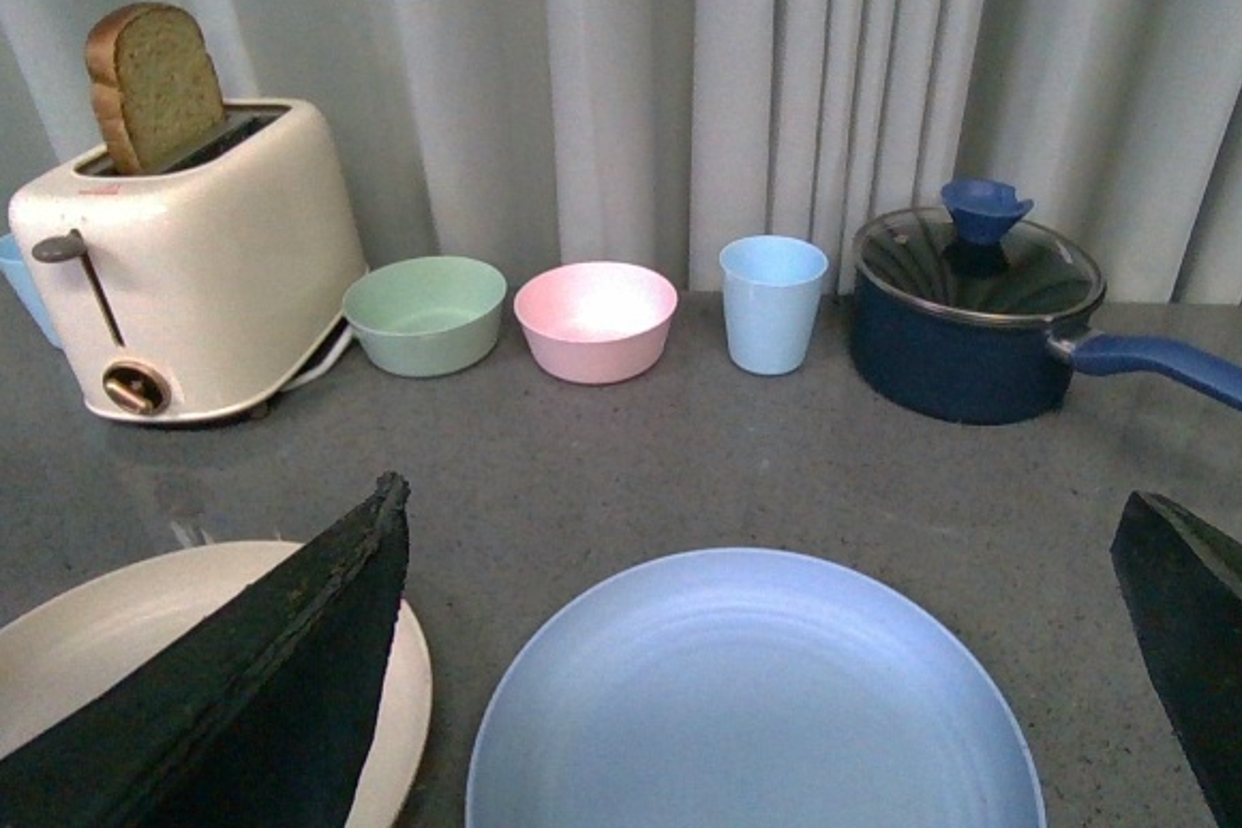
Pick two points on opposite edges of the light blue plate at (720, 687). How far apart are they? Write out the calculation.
True span ≈ 20.9 cm
Edge pixels: (500, 688), (994, 688)
Apparent span = 994 − 500 = 494 px
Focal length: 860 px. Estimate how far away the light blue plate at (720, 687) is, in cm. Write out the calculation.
Depth = focal length × true span / apparent span = 860 × 20.9 / 494 = 36.4 cm
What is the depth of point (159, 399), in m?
0.518
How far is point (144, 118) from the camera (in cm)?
52.8
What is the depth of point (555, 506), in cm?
49.2
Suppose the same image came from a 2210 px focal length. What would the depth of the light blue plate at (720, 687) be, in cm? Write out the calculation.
Depth = focal length × true span / apparent span = 2210 × 20.9 / 494 = 93.5 cm
